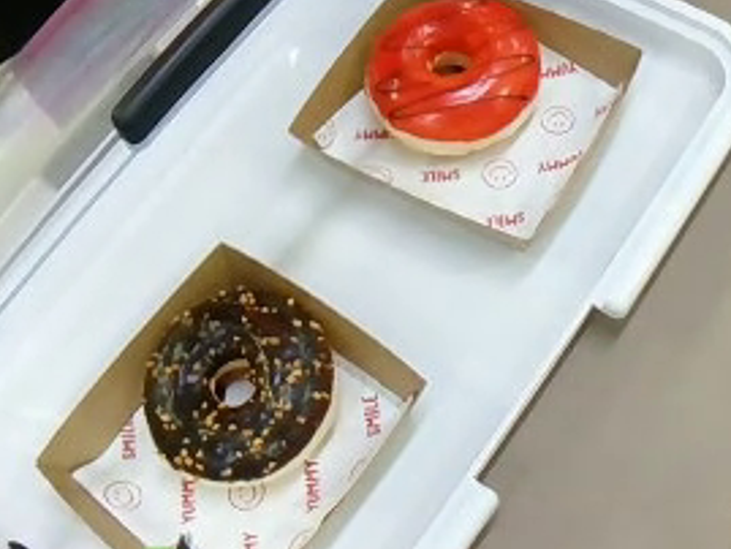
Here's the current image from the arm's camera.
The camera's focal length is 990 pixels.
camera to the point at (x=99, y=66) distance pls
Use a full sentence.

The z-distance from the camera to the point at (x=99, y=66) is 336 mm.

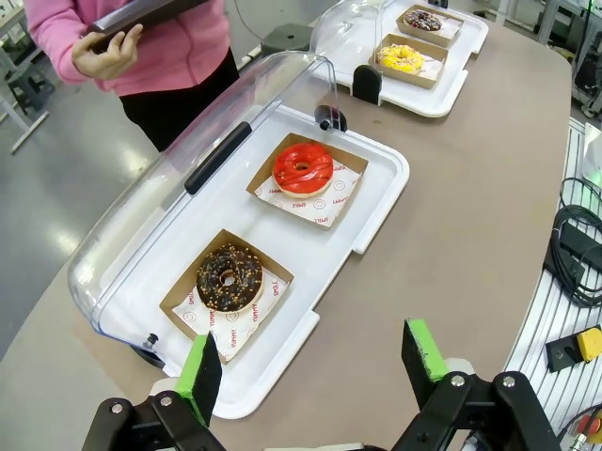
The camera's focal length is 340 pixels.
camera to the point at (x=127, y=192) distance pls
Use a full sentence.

The z-distance from the camera to the point at (x=127, y=192) is 350 mm.

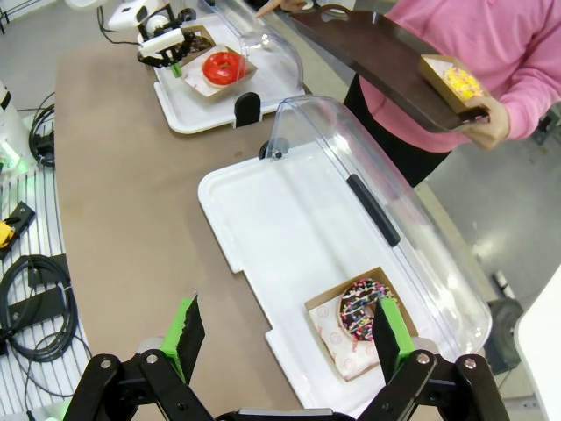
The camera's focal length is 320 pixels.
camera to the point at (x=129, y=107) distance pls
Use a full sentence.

The z-distance from the camera to the point at (x=129, y=107) is 613 mm.

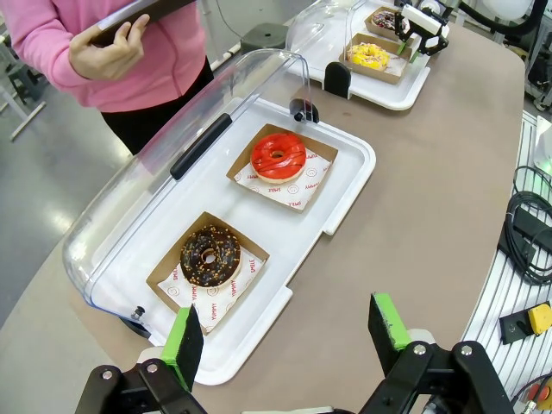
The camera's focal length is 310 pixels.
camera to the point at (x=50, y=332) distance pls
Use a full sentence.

The z-distance from the camera to the point at (x=50, y=332) is 1301 mm.

